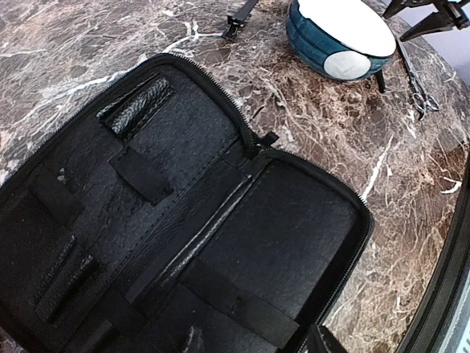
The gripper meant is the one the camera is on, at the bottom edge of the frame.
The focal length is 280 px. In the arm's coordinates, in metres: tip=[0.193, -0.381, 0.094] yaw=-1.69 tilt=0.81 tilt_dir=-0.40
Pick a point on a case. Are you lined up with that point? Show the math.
Case: pixel (170, 244)
Spot straight below the gripper: (225, 321)
Offset right in the image ≈ -0.034 m
Offset up in the image ≈ 0.046 m
Image right, in the arm's axes = (cos(yaw), sin(yaw)) = (cos(-1.69), sin(-1.69)) = (-0.119, -0.993)
Image up, in the arm's axes = (-sin(yaw), cos(yaw)) = (0.993, -0.119)
Move = offset right * image right + offset up * image up = -0.034 * (-0.119, -0.993) + 0.046 * (0.993, -0.119) = (0.050, 0.028) m
Target = tip + move = (0.193, -0.381) + (0.050, 0.028) = (0.243, -0.353) m
Distance to move = sqrt(0.050^2 + 0.028^2) = 0.057 m
Lined up (within 0.02 m)? 0.057 >= 0.02, so no
